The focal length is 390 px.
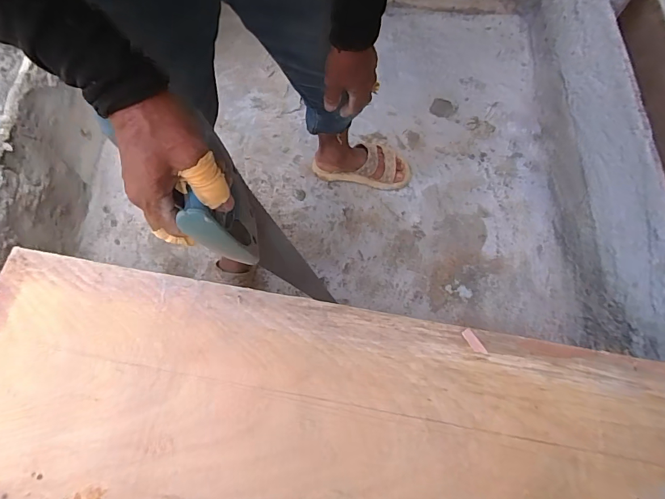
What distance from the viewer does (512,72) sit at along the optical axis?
1.377 m

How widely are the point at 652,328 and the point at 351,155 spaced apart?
2.532ft

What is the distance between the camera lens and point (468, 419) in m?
0.582

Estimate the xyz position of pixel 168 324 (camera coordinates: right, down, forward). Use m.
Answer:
(-0.258, 0.118, 0.621)

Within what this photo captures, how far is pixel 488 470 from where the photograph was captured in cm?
56.1

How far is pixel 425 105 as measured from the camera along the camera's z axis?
1299 millimetres

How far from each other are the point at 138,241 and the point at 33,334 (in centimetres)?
47.2

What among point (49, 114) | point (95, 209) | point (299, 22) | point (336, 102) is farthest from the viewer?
point (95, 209)

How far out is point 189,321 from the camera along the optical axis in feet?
2.049

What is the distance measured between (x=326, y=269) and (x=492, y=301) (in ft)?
1.475

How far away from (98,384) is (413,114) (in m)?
1.115

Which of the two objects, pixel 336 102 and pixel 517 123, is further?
pixel 517 123

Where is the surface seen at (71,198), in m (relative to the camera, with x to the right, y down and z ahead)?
(-0.658, -0.128, 0.994)

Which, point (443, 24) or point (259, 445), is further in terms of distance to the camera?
point (443, 24)

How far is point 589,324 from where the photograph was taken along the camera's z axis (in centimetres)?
94.3

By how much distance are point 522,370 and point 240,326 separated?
444 millimetres

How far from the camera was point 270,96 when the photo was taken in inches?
49.33

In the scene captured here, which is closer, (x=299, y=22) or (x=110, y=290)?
(x=299, y=22)

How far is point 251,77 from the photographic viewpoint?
1264mm

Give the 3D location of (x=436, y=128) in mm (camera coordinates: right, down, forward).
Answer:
(327, -380, 1239)

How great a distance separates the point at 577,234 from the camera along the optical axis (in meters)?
1.030

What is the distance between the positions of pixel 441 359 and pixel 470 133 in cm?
87.0

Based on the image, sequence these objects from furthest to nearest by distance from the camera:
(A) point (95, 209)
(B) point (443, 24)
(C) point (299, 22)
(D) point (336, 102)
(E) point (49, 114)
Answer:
(B) point (443, 24) → (A) point (95, 209) → (E) point (49, 114) → (D) point (336, 102) → (C) point (299, 22)
